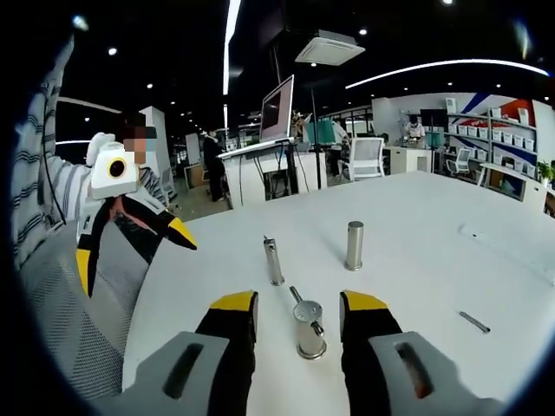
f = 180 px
Operator: the depth at pixel 350,258 in cm?
Robot: 22.6
Operator: Determine whether pixel 314,348 is positioned farther from the camera than pixel 333,283. Yes or no?
Robot: No
Operator: Ranking pixel 408,259 and pixel 281,341 by distance from the camera, which comes out farther?
Robot: pixel 408,259
